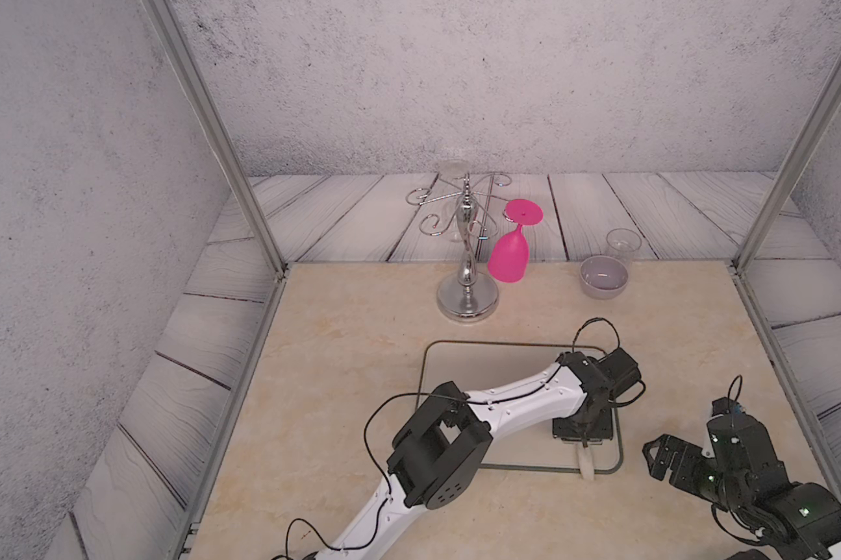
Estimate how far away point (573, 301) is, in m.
1.164
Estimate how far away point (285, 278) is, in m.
1.238
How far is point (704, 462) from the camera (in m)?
0.683
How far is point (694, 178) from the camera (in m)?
1.092
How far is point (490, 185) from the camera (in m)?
1.107
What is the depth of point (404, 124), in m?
0.996
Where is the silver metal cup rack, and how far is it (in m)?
(469, 294), 1.152 m
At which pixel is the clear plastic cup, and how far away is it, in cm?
(625, 243), 121.7 cm
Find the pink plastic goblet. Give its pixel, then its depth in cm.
(508, 261), 103.5 cm
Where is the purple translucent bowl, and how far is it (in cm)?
(602, 276), 116.7 cm
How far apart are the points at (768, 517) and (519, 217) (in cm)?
62.0
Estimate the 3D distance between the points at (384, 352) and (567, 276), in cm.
48.0
